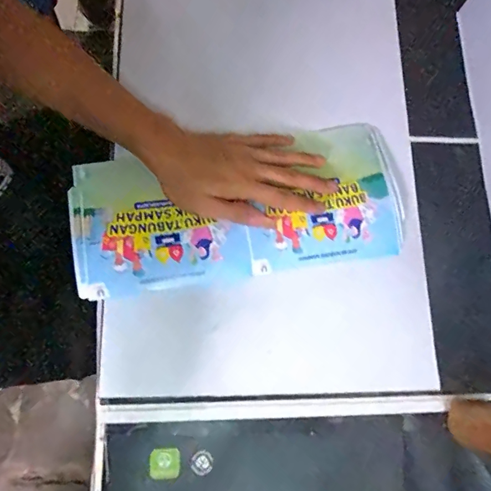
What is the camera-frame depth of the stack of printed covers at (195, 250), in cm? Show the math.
Opposite edges: (71, 235), (400, 185)
True size across the line of sight ~ 34.5 cm
Apparent size = sqrt((400 - 71)**2 + (235 - 185)**2) = 333 px
Focal length ~ 420 px
Depth = focal length * true size / apparent size = 420 * 34.5 / 333 = 43.5 cm
